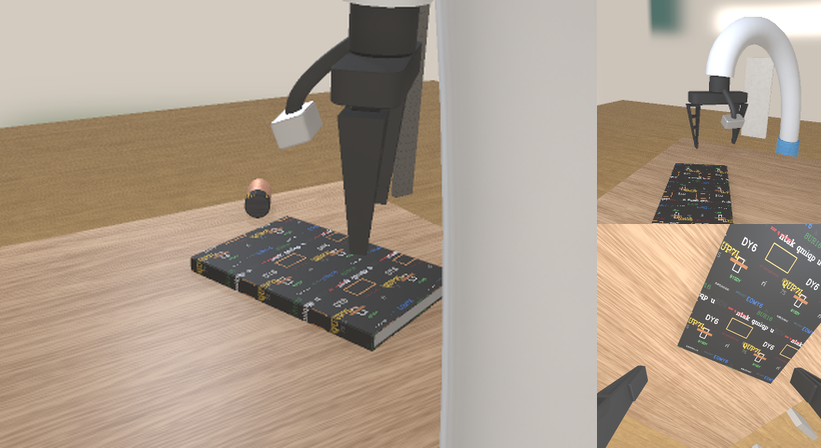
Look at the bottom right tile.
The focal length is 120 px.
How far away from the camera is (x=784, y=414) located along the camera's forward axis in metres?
1.581

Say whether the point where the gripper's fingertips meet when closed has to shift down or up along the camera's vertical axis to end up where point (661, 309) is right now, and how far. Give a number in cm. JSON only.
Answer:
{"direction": "up", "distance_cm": 6.4}

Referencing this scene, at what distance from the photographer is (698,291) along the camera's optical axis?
16.2 cm

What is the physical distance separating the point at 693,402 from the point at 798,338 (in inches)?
8.03

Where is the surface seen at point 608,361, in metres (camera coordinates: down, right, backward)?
(0.040, -0.158, -0.196)

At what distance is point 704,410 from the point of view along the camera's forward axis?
24.1cm

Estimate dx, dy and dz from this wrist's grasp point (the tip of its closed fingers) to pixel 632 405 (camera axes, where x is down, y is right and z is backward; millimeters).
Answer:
(101, -151, -139)

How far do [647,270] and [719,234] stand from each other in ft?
0.308

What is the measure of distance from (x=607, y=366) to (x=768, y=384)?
0.896 ft

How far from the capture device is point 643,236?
13.9 cm

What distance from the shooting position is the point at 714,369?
8.16 inches

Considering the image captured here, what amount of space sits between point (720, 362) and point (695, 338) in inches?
2.07

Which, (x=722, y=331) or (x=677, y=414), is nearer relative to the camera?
(x=722, y=331)

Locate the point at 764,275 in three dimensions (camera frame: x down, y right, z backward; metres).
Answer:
(-0.069, 0.063, -0.142)

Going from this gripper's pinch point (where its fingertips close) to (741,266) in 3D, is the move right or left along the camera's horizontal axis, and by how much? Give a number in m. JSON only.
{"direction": "right", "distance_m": 0.028}

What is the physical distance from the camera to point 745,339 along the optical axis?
0.171 metres

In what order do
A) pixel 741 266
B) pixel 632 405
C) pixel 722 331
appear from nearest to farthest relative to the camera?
pixel 741 266 → pixel 722 331 → pixel 632 405

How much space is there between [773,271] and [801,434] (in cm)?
247.4

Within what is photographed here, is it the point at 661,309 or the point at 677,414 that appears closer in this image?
the point at 661,309

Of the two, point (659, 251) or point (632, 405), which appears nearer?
point (659, 251)

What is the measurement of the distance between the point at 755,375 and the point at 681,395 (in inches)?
5.35

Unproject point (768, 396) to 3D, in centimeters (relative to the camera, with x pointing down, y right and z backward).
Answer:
(11.3, 11.0, -23.2)

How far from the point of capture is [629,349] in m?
0.190

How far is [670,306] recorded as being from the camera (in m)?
0.168

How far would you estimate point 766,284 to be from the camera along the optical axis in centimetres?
14.6

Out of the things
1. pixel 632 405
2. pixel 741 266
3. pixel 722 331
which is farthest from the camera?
pixel 632 405

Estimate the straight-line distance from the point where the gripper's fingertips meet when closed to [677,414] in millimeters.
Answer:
207
